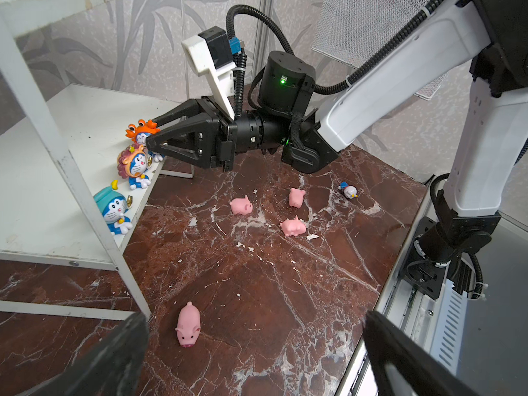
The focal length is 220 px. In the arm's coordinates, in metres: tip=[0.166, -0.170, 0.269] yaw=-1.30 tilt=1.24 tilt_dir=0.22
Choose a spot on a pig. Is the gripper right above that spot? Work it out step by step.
Pig: pixel (241, 204)
Going straight down, the gripper lands at: (222, 393)
Error right in the picture ≈ 0.009 m
Error up in the picture ≈ 0.281 m
Picture right, in the arm's axes = (cos(yaw), sin(yaw)) = (cos(-1.30), sin(-1.30)) = (0.267, -0.964)
Picture up, in the arm's axes = (-sin(yaw), cos(yaw)) = (0.964, 0.267)
Move = error right * picture right + error up * picture up = 0.009 * (0.267, -0.964) + 0.281 * (0.964, 0.267) = (0.273, 0.066) m
New position = tip + move = (0.166, -0.170) + (0.273, 0.066) = (0.439, -0.104) m
Length of the move = sqrt(0.273^2 + 0.066^2) = 0.281 m
Lined up (within 0.02 m)? 0.281 >= 0.02, so no
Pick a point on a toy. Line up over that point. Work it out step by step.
Toy: pixel (188, 327)
Going straight down, the gripper lands at: (222, 393)
Error right in the picture ≈ -0.053 m
Error up in the picture ≈ 0.063 m
Picture right, in the arm's axes = (cos(yaw), sin(yaw)) = (cos(-1.30), sin(-1.30)) = (0.267, -0.964)
Picture up, in the arm's axes = (-sin(yaw), cos(yaw)) = (0.964, 0.267)
Move = error right * picture right + error up * picture up = -0.053 * (0.267, -0.964) + 0.063 * (0.964, 0.267) = (0.047, 0.068) m
New position = tip + move = (0.166, -0.170) + (0.047, 0.068) = (0.213, -0.102) m
Length of the move = sqrt(0.047^2 + 0.068^2) = 0.083 m
Lined up already (within 0.02 m)? 0.083 >= 0.02, so no
